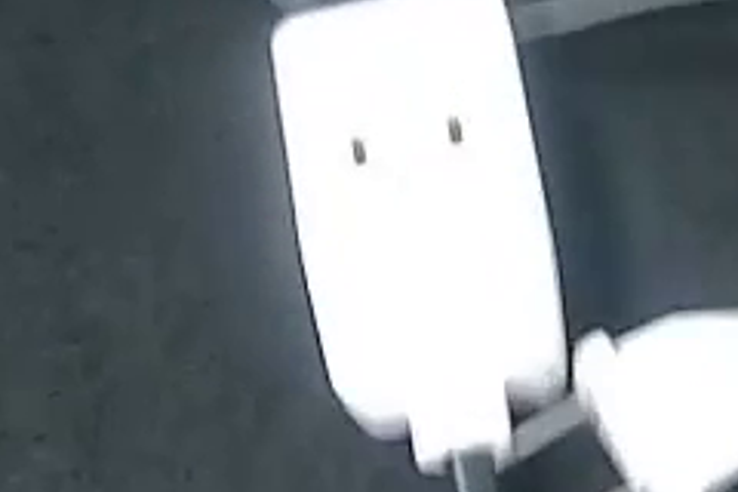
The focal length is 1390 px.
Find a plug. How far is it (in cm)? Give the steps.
Position in the image: (407, 130)
Edge pixels: (303, 250), (545, 206)
Apparent span = sqrt((545 - 303)^2 + (250 - 206)^2) = 246 px
Real span ≈ 2.9 cm
Distance = focal length * real span / apparent span = 1390 * 2.9 / 246 = 16.4 cm
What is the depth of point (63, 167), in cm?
19.2
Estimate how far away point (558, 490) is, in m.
0.171
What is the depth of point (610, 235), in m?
0.181
